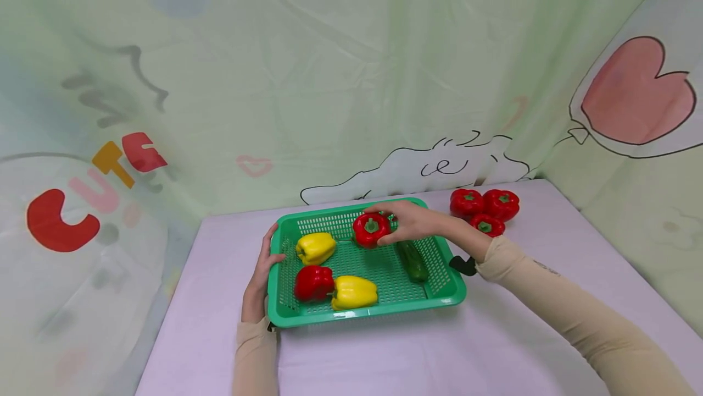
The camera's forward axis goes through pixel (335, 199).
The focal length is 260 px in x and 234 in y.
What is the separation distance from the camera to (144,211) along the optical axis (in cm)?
56.3

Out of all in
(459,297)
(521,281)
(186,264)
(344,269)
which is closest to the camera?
(521,281)

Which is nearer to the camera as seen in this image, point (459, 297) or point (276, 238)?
point (459, 297)

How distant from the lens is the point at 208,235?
751 mm

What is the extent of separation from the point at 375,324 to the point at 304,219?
11.35 inches

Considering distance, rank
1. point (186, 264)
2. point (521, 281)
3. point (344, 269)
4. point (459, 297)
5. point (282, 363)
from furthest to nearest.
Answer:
point (186, 264) → point (344, 269) → point (282, 363) → point (459, 297) → point (521, 281)

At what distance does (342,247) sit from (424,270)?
0.19 meters

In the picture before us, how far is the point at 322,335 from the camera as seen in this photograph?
0.52 m

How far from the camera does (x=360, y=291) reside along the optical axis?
50.6 centimetres

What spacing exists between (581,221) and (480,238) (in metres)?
0.45

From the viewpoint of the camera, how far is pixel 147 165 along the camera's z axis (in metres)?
0.57

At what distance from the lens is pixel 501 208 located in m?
0.59

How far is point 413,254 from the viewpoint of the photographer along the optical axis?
1.906ft

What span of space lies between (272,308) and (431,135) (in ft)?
1.65

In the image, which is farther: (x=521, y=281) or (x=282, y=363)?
(x=282, y=363)

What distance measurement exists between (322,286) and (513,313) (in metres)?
0.37

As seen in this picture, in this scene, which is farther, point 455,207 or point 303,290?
point 455,207

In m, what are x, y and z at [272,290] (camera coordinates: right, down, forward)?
(-0.118, 0.189, 0.491)

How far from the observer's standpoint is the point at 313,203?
0.77 m

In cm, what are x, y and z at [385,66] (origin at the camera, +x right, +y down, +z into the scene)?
(8.3, -24.4, 43.8)

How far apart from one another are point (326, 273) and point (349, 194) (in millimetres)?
292

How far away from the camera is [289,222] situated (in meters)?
0.62

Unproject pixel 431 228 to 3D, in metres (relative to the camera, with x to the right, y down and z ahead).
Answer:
(0.149, 0.051, 0.406)
